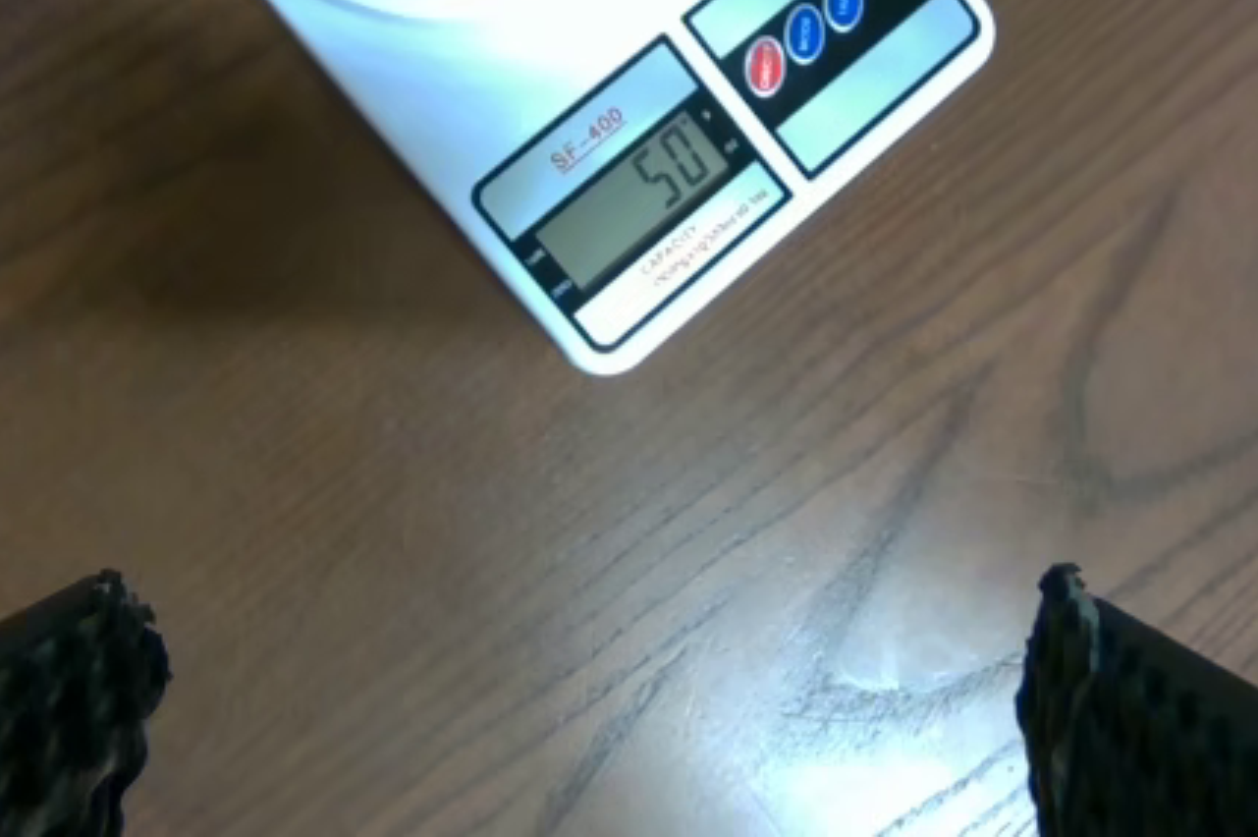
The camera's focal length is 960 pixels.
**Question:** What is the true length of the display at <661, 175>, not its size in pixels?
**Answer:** Probably 0.052 meters.

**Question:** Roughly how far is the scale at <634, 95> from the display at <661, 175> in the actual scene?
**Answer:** It's about 0.022 meters.

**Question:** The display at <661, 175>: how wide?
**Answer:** It's about 0.019 meters across.

